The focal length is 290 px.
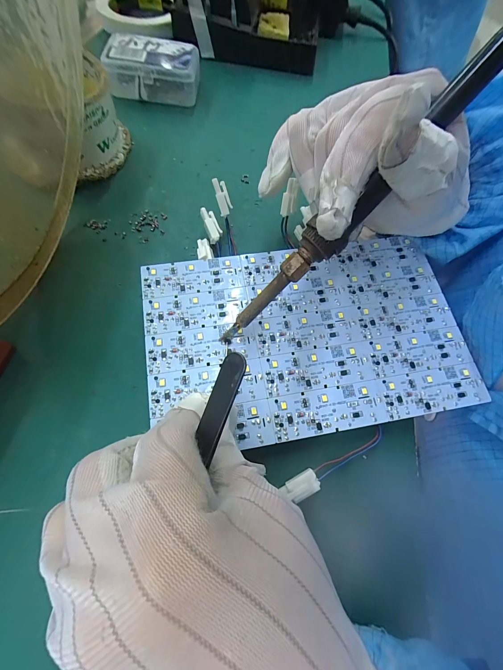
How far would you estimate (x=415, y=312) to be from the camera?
0.183 metres

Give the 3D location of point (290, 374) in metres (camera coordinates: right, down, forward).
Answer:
(0.022, 0.023, 0.165)

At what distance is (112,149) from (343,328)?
0.793 feet

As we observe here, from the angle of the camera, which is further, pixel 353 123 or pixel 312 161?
pixel 312 161

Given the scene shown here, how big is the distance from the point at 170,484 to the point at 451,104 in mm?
186

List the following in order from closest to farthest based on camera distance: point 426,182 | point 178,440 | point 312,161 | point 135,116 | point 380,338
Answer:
point 178,440
point 426,182
point 312,161
point 380,338
point 135,116

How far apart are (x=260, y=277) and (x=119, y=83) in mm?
292

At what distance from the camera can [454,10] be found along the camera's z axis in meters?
0.645

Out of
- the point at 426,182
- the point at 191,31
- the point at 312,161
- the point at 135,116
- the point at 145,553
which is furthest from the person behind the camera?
the point at 191,31

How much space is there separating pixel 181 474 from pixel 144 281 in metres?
0.129

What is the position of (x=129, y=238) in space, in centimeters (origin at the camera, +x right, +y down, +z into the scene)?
(-9.3, -7.4, 21.8)

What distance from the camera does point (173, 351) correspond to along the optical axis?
0.166 metres

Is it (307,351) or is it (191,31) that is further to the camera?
(191,31)

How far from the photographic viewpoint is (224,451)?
4.71 inches

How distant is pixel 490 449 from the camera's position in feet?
0.546

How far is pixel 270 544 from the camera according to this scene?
8.5 centimetres

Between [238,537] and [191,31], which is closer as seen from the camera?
[238,537]

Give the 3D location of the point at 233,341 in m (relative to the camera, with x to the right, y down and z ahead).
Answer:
(-0.011, 0.004, 0.170)

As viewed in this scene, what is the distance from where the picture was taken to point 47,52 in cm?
16.2

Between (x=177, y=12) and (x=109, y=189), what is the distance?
9.72 inches

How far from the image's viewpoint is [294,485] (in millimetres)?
147

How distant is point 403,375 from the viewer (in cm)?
16.8

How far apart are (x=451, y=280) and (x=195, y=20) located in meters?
0.386
